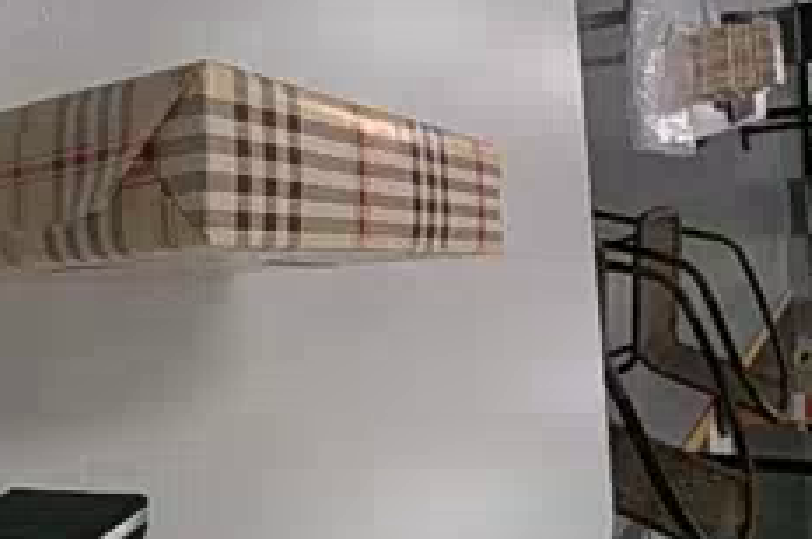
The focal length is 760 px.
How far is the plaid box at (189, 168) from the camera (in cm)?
12.1
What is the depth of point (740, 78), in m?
1.208
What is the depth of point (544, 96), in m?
0.506
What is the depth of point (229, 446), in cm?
25.4
